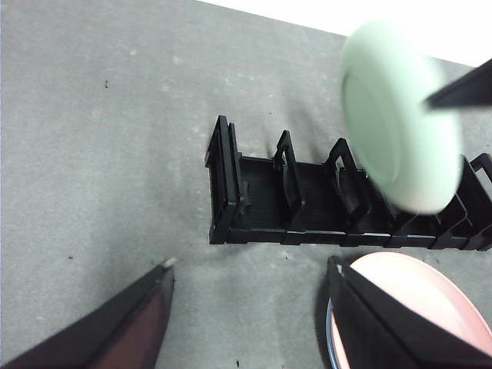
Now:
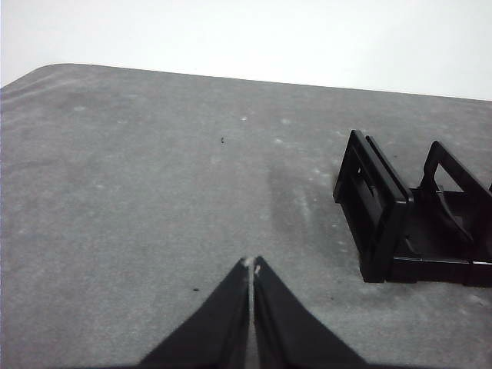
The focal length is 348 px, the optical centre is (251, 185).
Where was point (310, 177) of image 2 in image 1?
[188, 138]
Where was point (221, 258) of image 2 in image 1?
[94, 227]
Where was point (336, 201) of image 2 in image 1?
[205, 166]
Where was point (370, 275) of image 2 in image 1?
[214, 239]
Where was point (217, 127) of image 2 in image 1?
[103, 65]
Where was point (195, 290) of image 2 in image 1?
[70, 258]
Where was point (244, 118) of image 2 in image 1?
[133, 52]
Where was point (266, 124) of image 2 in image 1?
[156, 62]
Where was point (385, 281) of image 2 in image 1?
[225, 243]
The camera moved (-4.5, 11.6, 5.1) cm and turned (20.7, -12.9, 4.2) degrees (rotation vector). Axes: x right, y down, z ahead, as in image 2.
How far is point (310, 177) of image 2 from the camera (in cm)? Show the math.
In image 1: (188, 138)
Lens distortion: small
With the camera's turn undone = (188, 138) rotated by (-20.7, 12.9, -4.2) degrees = (269, 267)
Disparity in y = 267 - 177 = 90 px
Pixels from centre = 267 - 185 = 82 px
Depth = (focal length * move down - pixels from centre * move ahead) / disparity = (348 * 11.6 - 82 * 5.1) / 90 = (4036.8 - 418.2) / 90 = 3618.6 / 90 = 40.2 cm
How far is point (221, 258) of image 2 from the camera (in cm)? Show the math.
In image 1: (94, 227)
Lens distortion: small
With the camera's turn undone = (94, 227) rotated by (-20.7, 12.9, -4.2) degrees = (177, 368)
Disparity in y = 368 - 258 = 110 px
Pixels from centre = 368 - 185 = 183 px
Depth = (focal length * move down - pixels from centre * move ahead) / disparity = (348 * 11.6 - 183 * 5.1) / 110 = (4036.8 - 933.3) / 110 = 3103.5 / 110 = 28.2 cm
